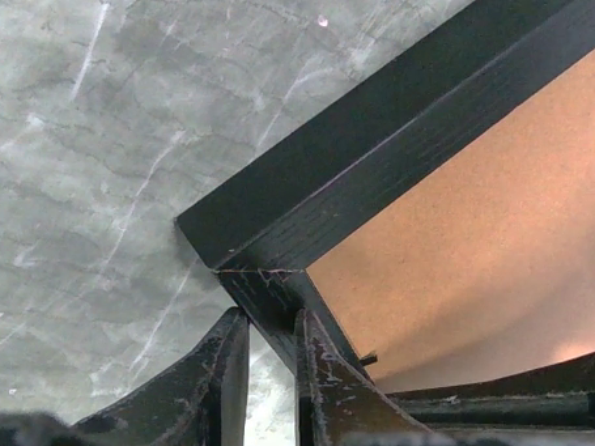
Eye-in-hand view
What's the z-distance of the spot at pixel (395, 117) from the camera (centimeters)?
14.0 centimeters
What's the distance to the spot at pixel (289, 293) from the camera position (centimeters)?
14.5 centimeters
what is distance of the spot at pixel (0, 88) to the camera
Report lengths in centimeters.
11.2 centimeters
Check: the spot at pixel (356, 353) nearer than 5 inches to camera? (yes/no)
No
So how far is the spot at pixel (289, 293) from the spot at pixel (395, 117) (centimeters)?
5.1 centimeters
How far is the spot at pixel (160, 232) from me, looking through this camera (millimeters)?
145 millimeters
